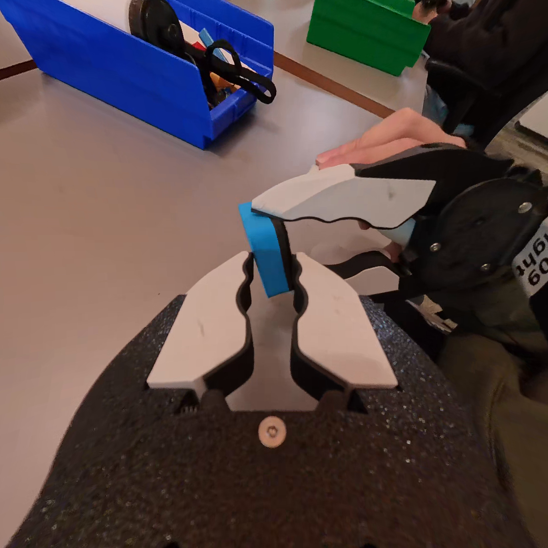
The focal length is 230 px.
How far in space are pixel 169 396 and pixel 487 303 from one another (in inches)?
11.75

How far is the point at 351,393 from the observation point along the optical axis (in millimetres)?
62

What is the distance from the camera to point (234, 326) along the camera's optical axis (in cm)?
7.9

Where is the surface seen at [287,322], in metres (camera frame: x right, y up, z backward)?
(0.014, -0.051, -0.240)

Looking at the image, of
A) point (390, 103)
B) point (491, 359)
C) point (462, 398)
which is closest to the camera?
point (462, 398)

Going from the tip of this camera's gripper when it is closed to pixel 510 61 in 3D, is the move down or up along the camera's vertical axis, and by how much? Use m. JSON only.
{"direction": "up", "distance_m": 0.572}

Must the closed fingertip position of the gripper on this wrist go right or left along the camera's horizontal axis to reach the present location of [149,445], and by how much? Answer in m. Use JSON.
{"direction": "left", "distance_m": 0.025}

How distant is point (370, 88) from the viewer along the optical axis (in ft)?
1.768

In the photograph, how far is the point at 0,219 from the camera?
0.732 ft

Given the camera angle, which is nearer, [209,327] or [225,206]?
[209,327]

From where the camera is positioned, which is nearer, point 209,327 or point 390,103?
point 209,327

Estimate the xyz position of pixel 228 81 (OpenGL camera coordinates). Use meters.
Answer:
(-0.067, 0.283, -0.337)

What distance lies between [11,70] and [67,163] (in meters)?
0.204

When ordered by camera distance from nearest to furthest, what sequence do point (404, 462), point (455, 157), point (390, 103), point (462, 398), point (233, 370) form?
point (404, 462) < point (233, 370) < point (455, 157) < point (462, 398) < point (390, 103)

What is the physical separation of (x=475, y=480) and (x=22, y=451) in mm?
249

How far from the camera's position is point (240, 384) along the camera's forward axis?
7.4 centimetres

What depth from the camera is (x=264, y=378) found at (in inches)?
8.27

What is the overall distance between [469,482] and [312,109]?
557mm

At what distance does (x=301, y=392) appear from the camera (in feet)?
0.694

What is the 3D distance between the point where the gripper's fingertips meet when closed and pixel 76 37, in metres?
0.367

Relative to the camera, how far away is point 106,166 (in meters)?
0.281

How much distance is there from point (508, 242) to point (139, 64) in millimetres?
384

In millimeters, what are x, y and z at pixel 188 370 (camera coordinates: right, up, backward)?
(-24, -27, -65)

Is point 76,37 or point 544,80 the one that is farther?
point 544,80

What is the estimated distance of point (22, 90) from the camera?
12.13 inches

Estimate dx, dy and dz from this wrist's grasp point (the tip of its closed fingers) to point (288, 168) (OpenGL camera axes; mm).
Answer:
(24, 154, -215)

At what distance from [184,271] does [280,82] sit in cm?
48.0
